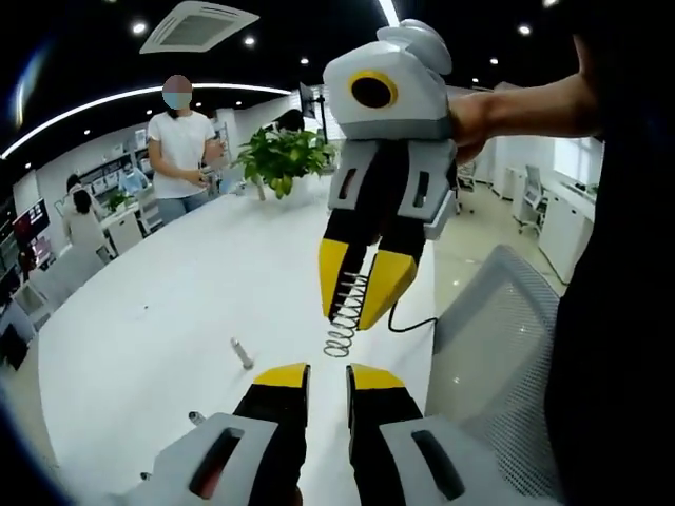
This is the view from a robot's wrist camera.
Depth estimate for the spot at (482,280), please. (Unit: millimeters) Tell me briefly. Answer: I'd estimate 257mm.
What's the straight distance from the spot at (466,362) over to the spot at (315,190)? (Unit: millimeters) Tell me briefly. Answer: Just about 1012mm.
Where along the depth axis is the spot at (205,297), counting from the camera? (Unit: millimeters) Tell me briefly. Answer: Approximately 418mm.
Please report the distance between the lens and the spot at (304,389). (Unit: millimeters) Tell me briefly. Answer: About 80mm from the camera.
